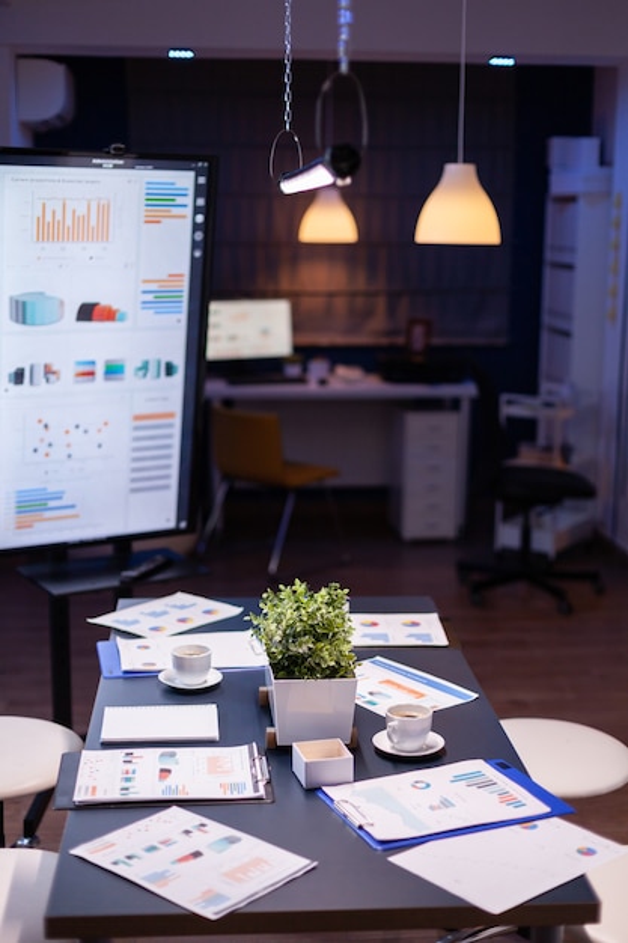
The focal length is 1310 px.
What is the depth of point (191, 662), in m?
2.738
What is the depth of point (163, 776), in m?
2.209
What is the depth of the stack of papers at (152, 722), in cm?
253.3
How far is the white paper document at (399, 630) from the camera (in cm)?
314.3
